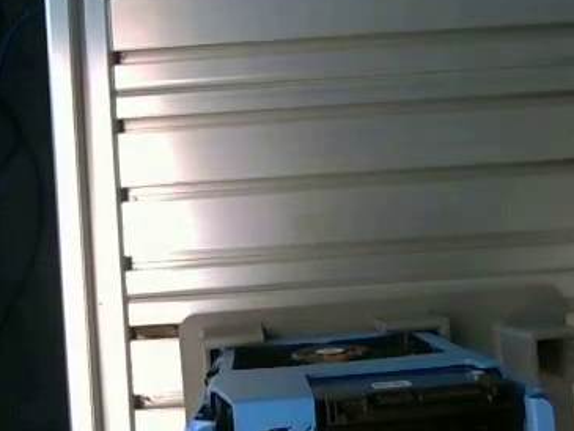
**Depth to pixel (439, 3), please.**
368 millimetres.

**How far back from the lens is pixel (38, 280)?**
1140 millimetres.

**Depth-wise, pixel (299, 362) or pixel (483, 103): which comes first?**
Pixel (299, 362).

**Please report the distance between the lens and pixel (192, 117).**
359 millimetres.

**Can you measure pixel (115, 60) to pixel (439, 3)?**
191 millimetres.

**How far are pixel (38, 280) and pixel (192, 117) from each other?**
901 millimetres.

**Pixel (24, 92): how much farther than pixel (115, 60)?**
797 millimetres.

